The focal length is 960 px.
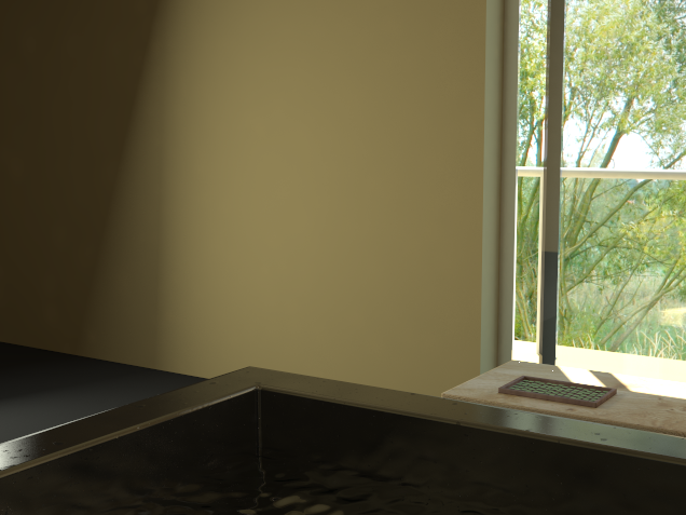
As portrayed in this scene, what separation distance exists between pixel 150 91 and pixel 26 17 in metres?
0.97

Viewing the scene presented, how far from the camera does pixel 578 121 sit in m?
3.63

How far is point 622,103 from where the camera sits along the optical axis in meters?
3.53

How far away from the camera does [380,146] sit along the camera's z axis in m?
3.93

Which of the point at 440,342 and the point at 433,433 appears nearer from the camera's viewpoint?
the point at 433,433

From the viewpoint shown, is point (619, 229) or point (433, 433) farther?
point (619, 229)

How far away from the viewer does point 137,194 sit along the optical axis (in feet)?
15.5

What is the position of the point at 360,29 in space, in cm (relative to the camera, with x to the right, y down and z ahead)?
(7, -93, 392)

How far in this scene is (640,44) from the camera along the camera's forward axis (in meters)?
3.47

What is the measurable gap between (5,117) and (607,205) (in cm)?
331

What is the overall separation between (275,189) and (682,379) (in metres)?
1.87

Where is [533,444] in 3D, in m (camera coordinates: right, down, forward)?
(0.25, 0.25, 1.27)

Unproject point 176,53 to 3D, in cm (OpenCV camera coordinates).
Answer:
(-78, -95, 449)

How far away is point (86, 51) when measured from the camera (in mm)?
4819

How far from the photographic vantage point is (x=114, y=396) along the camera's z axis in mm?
4278

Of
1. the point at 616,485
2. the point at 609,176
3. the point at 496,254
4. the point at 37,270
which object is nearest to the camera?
the point at 616,485

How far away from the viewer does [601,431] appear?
127cm

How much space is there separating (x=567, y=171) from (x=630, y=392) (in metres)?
1.14

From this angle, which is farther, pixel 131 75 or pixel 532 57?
pixel 131 75

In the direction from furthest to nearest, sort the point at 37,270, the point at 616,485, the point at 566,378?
1. the point at 37,270
2. the point at 566,378
3. the point at 616,485

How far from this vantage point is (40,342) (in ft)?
17.2

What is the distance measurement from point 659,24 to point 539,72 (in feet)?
1.57

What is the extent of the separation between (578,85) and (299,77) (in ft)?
3.93
